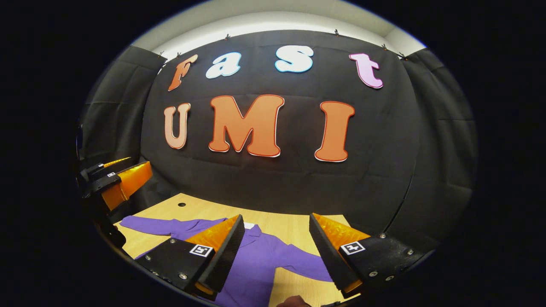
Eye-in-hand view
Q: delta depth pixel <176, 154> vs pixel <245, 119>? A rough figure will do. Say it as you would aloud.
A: Eleven centimetres.
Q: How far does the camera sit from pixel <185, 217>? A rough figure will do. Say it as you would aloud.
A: Fifty-four centimetres.
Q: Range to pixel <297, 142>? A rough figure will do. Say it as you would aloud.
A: Fifty-eight centimetres.
